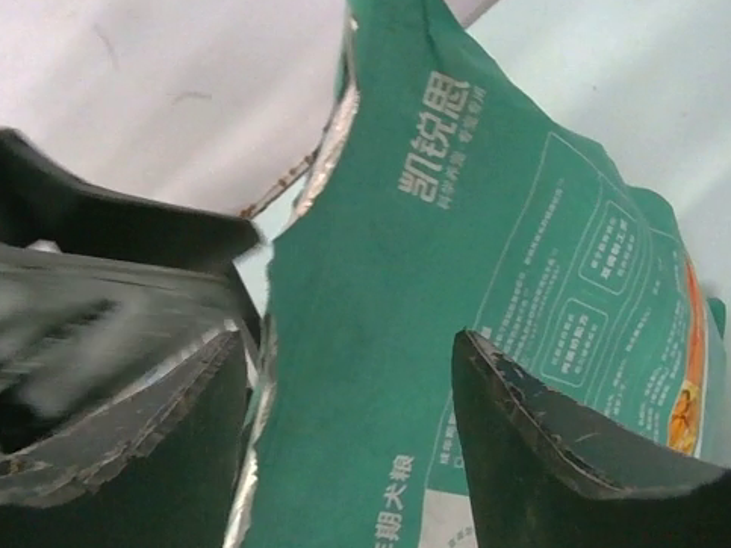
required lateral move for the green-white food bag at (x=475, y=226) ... right
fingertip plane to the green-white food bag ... 5 centimetres
